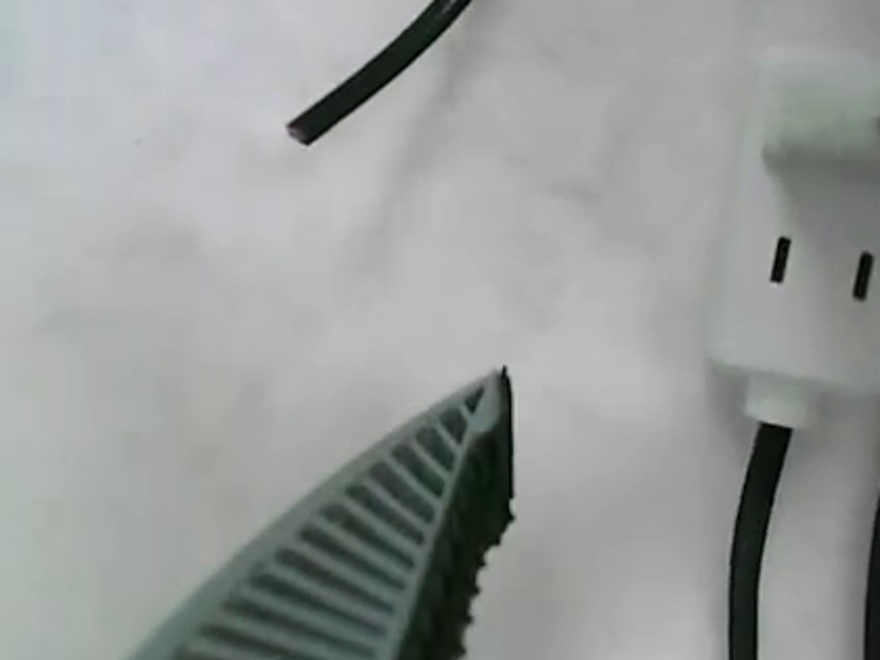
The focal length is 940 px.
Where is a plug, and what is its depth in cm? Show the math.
Location: (816, 271)
Edges: (792, 425), (860, 58)
Span in the image = sqrt((860 - 792)^2 + (425 - 58)^2) = 373 px
Actual span: about 6.0 cm
Depth = focal length * actual span / span in the image = 940 * 6.0 / 373 = 15.1 cm
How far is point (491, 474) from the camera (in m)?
0.110
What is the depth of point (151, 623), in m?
0.191
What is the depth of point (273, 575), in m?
0.089
